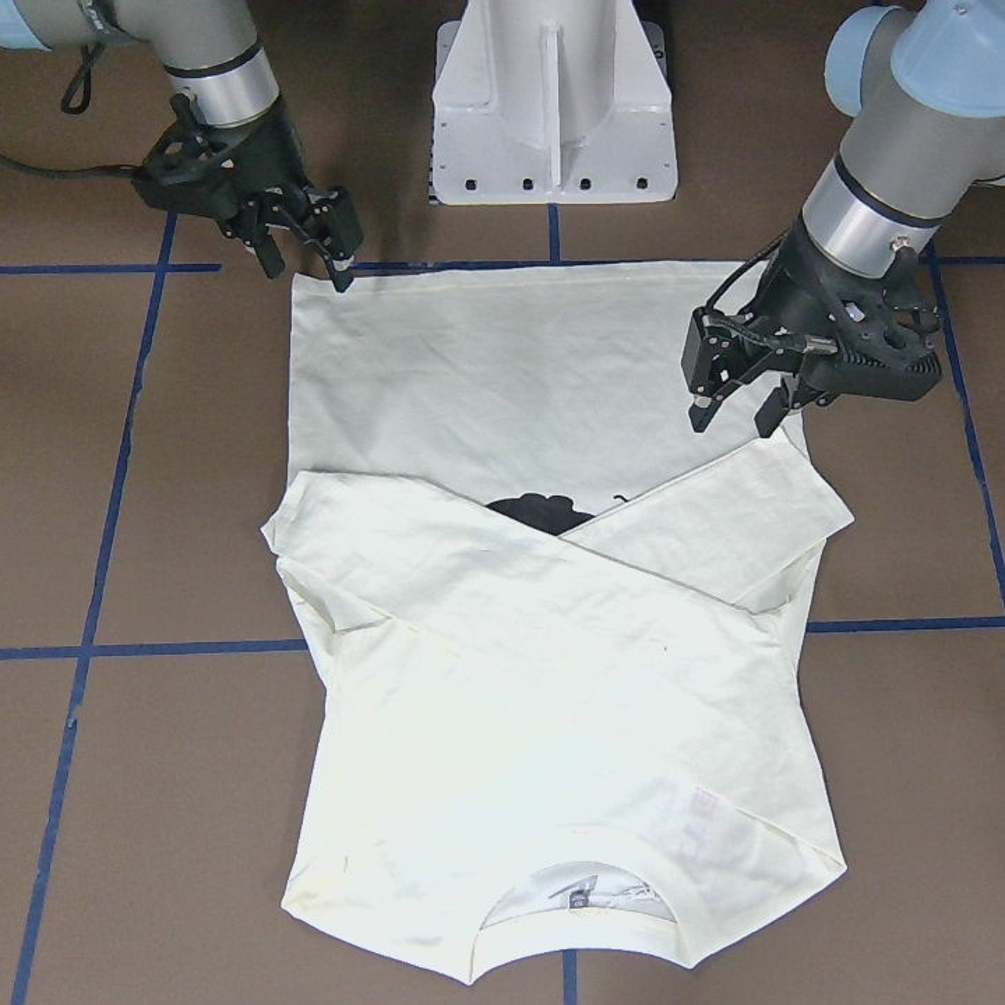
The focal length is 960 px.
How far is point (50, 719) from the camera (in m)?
0.783
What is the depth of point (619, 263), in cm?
100.7
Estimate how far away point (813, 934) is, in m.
0.747
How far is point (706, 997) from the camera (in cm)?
72.5
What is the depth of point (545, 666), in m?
0.818
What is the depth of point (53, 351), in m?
0.928
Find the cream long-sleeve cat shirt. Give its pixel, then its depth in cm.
(550, 666), 81.6 cm
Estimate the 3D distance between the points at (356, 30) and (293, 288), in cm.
37.7
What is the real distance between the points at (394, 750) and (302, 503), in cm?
23.7
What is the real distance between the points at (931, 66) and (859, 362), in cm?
15.5
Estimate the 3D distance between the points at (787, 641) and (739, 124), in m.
0.607
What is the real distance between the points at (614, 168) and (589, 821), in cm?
67.1
